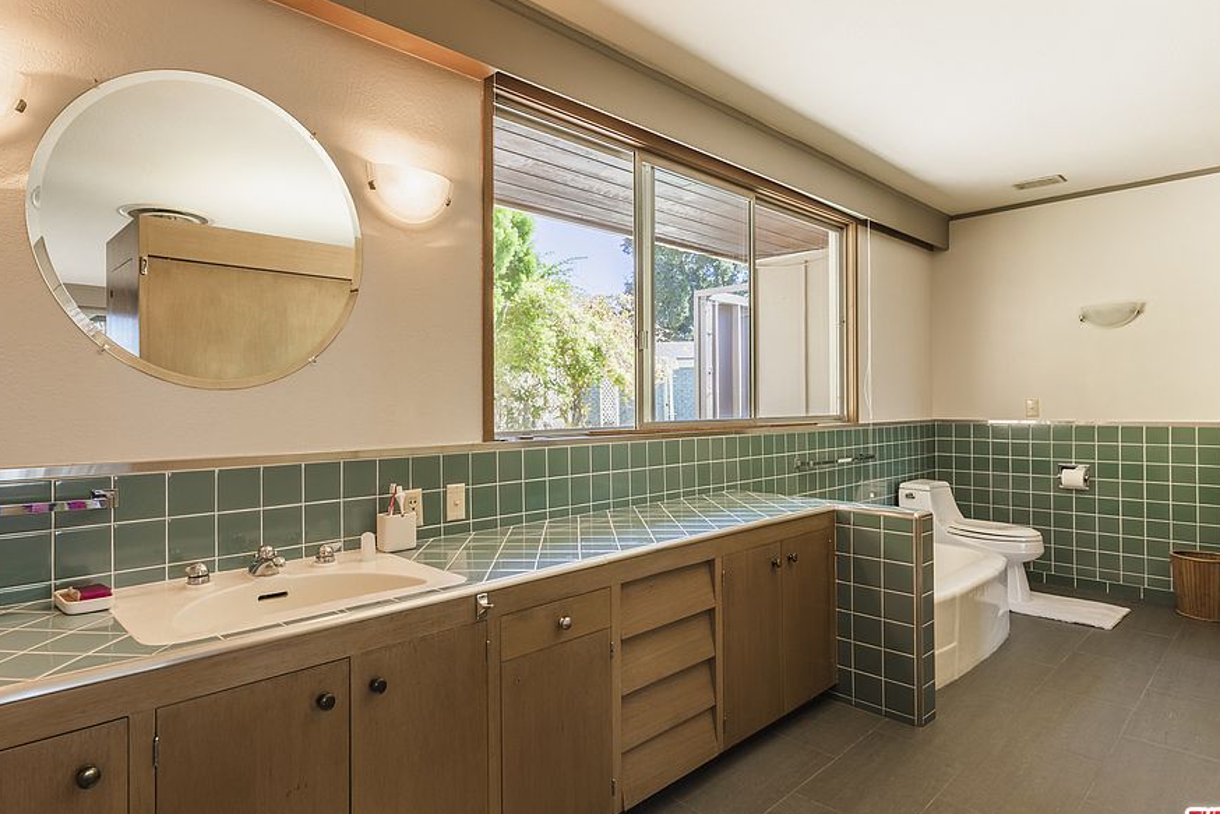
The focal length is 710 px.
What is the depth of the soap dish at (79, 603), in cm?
143.4
